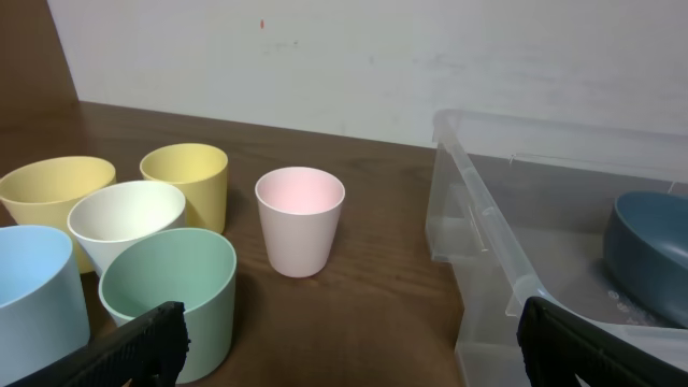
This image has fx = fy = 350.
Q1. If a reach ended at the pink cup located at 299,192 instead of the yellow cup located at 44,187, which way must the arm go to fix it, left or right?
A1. left

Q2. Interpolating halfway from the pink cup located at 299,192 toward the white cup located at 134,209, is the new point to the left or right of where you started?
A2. left

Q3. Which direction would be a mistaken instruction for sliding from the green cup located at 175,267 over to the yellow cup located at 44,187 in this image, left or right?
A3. right

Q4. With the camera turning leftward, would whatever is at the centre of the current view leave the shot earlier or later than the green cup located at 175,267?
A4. earlier

